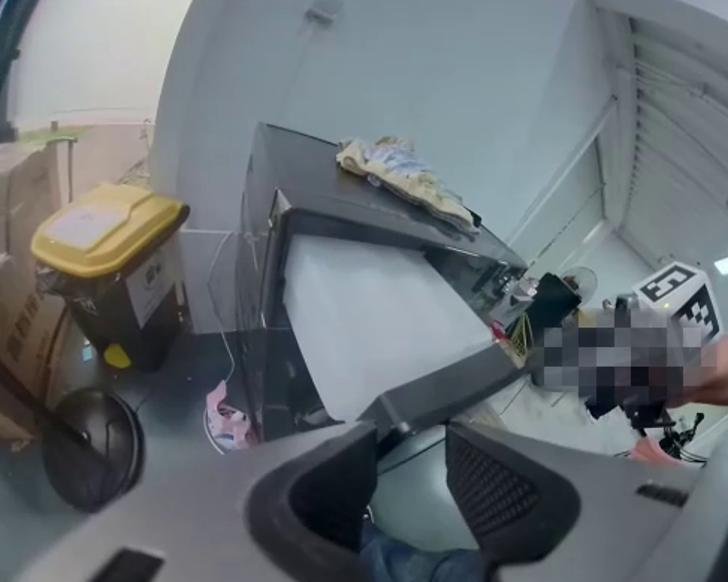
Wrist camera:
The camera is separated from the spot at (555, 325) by 1932 millimeters.
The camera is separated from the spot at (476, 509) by 57 millimeters.
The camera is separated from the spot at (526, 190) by 1405 millimeters.
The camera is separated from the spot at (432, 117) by 818 millimeters.
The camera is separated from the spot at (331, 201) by 220 millimeters.
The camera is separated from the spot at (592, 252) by 3299 millimeters.
